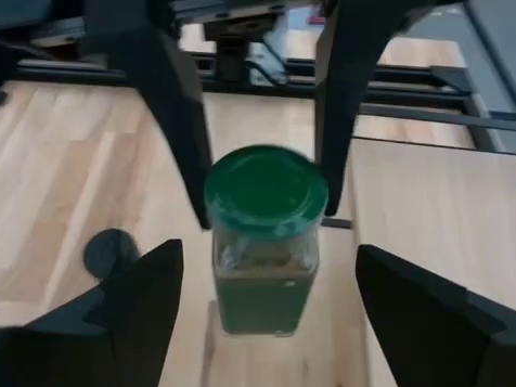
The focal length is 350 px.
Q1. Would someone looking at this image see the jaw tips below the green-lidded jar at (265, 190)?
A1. Yes.

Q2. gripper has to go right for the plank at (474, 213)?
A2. Yes.

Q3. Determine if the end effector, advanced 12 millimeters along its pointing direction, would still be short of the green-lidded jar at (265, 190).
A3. Yes.

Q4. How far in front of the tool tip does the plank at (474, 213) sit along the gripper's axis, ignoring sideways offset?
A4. 16.1 centimeters more.

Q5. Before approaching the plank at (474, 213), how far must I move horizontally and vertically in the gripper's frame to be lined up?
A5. Go 17.7 centimeters to the right and 5.3 centimeters down.

